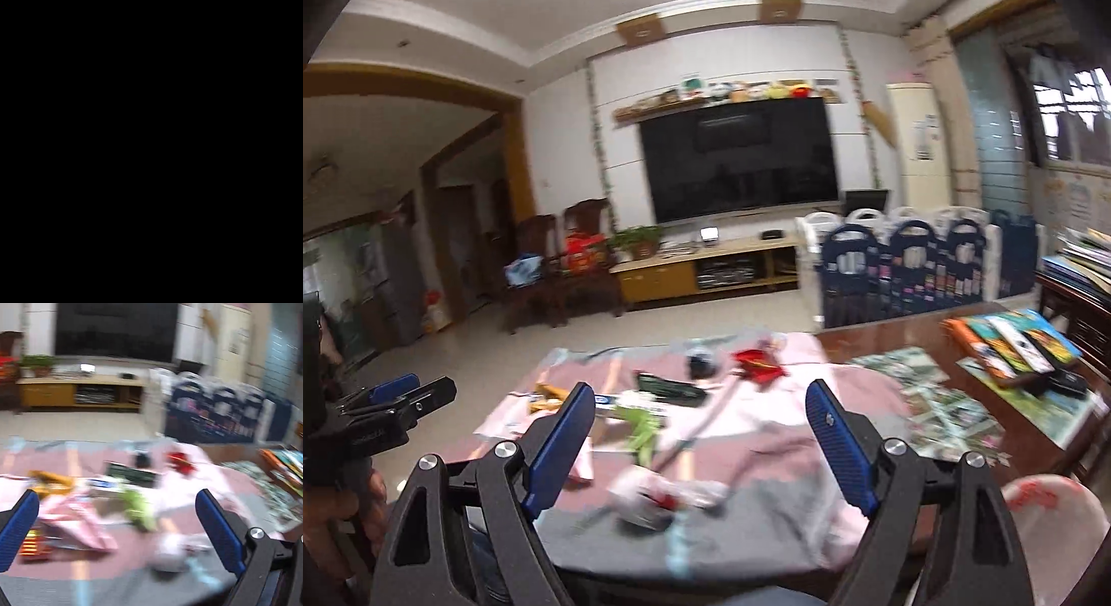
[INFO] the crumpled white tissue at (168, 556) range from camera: 27 centimeters
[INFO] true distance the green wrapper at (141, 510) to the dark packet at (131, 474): 12 centimeters
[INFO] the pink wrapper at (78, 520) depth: 31 centimeters
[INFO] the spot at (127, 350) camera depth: 236 centimeters
